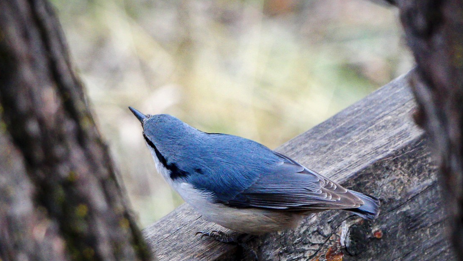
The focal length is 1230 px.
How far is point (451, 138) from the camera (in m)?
0.32
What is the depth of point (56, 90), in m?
0.32
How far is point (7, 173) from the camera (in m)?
0.31
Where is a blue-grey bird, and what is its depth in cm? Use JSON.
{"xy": [243, 179], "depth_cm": 63.0}
